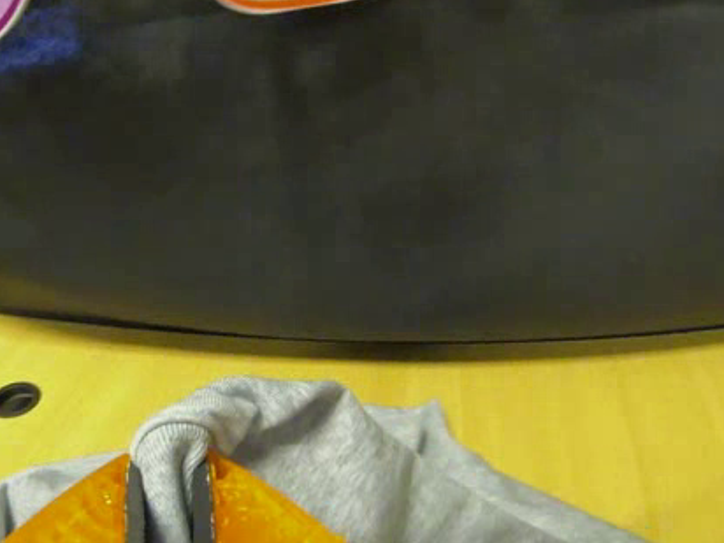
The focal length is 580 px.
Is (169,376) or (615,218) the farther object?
(169,376)

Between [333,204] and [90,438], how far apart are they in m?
0.294

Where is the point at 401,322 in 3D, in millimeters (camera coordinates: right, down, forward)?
(35, 49, 483)

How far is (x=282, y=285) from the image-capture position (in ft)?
1.528

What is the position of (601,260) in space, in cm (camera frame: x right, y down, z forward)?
(20.2, -0.5, 44.0)

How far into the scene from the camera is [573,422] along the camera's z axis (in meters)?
0.420

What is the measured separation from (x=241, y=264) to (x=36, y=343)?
0.892 feet

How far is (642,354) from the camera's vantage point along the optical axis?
478 millimetres

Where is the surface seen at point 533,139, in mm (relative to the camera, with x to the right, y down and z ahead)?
(130, -102, 392)

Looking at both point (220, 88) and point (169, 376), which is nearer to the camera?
point (220, 88)

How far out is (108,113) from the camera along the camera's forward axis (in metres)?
0.371

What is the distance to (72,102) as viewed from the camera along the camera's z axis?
363 mm

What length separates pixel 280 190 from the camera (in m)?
0.417

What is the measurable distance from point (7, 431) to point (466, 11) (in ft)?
1.749

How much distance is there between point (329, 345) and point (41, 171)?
12.24 inches

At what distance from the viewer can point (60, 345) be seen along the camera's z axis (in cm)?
52.4

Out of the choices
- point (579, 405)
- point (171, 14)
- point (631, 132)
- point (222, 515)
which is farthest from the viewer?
point (579, 405)

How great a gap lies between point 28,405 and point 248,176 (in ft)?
1.045

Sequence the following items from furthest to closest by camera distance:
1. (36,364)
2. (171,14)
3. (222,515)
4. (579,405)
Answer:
1. (36,364)
2. (579,405)
3. (171,14)
4. (222,515)

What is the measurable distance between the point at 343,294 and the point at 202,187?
151mm

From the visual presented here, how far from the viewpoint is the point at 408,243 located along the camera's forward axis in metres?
0.442

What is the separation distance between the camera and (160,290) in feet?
1.543

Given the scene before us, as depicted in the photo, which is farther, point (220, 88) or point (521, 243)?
point (521, 243)
